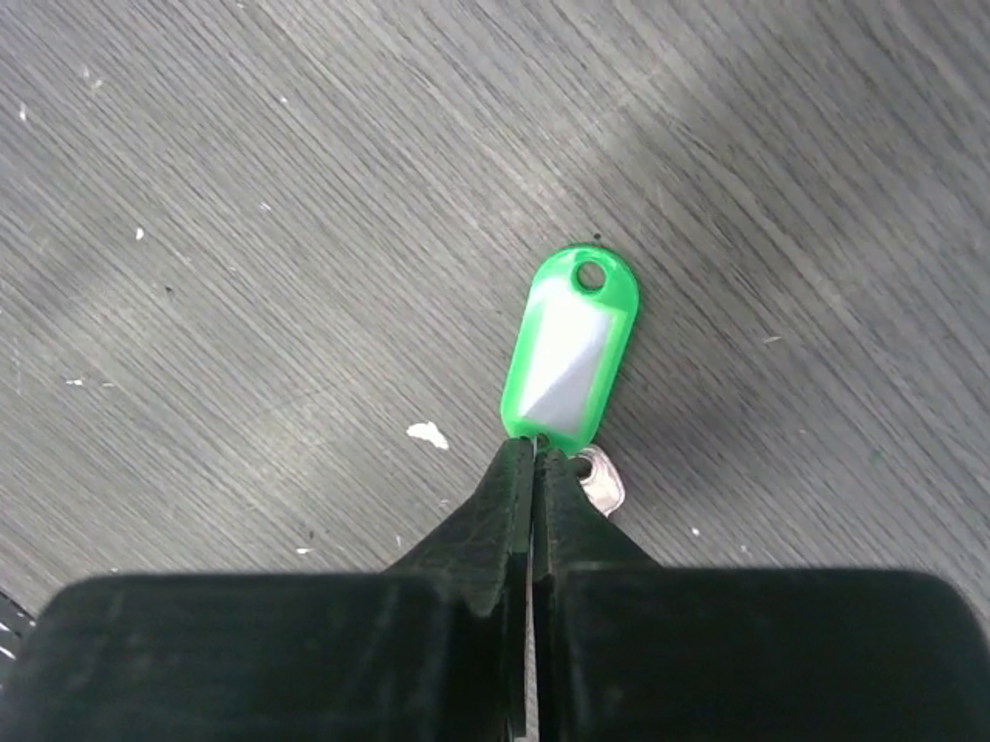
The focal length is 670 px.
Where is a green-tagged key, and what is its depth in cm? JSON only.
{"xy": [580, 313], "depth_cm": 13.2}
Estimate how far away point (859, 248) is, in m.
0.121
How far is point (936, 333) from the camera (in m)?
0.125
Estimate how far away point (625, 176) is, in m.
0.126
